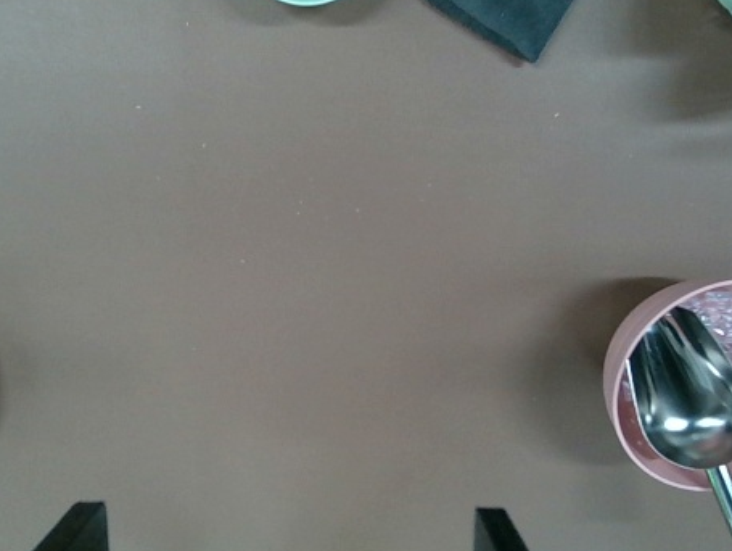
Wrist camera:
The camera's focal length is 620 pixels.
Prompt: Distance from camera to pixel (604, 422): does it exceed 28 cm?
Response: Yes

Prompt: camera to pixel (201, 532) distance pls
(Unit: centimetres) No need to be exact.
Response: 66

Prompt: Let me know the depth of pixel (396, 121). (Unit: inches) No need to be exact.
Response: 22

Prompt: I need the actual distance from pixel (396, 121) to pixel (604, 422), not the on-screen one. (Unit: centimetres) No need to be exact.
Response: 37

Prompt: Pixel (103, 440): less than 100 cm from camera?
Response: Yes

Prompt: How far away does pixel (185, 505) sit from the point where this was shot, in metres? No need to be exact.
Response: 0.65

